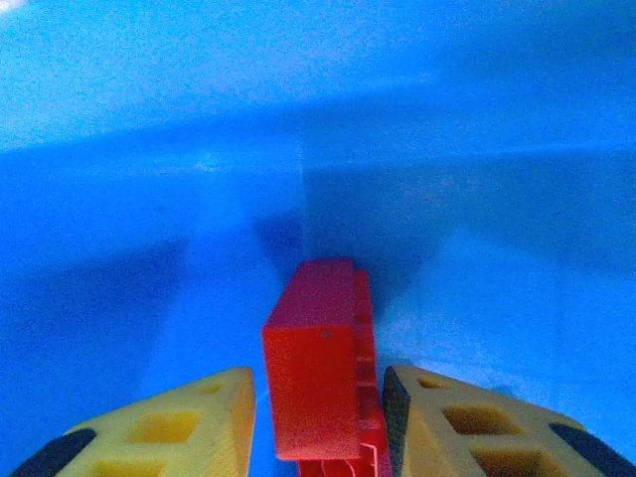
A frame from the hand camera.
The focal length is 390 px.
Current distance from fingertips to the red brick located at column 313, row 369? about 1.4cm
